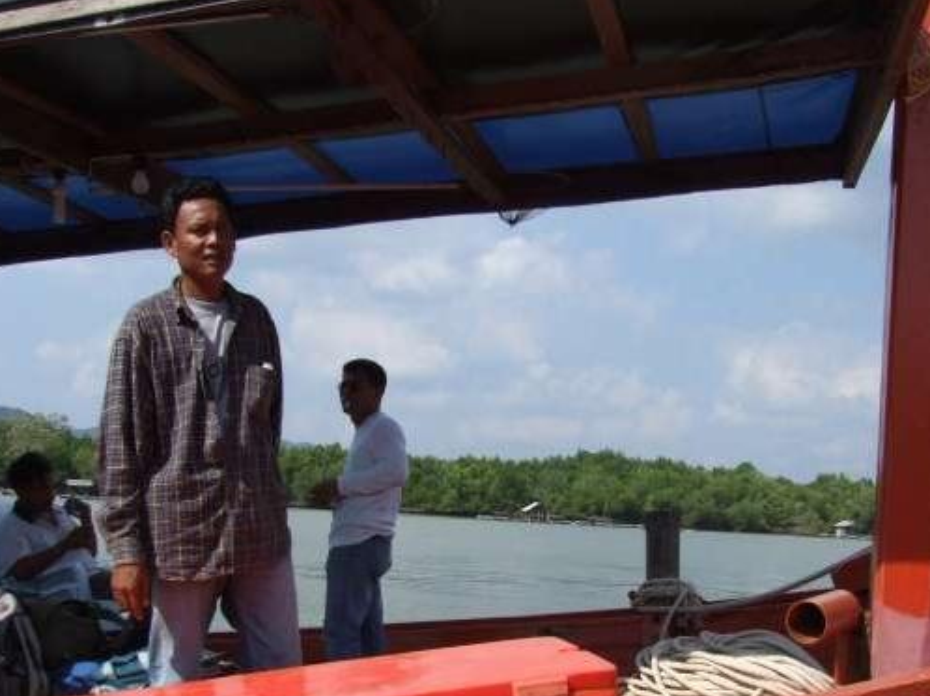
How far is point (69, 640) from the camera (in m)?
3.873
